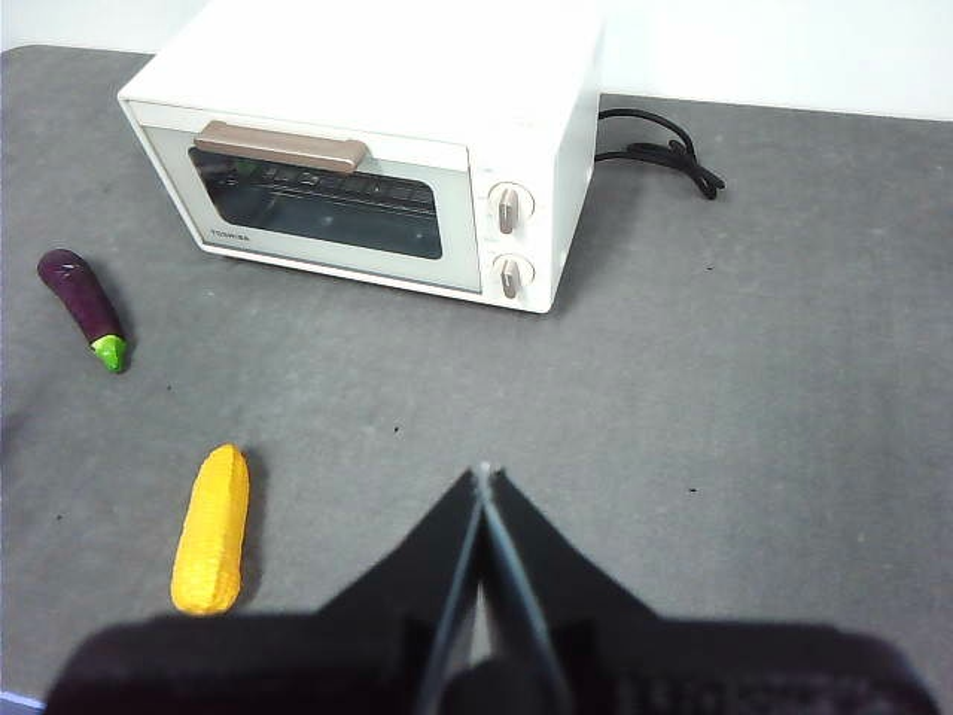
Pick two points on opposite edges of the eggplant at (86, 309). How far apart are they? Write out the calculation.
Physical size ≈ 3.5 cm
Edge pixels: (75, 318), (106, 295)
Size in pixels = √((106 − 75)² + (318 − 295)²) = 39 px
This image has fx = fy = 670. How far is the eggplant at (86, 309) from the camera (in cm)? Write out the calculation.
Depth = focal length × physical size / size in pixels = 670 × 3.5 / 39 = 60.1 cm
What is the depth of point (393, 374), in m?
0.610
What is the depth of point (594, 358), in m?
0.614
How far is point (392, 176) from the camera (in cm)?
52.8
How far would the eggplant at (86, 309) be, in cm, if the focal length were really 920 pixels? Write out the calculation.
Depth = focal length × physical size / size in pixels = 920 × 3.5 / 39 = 82.6 cm
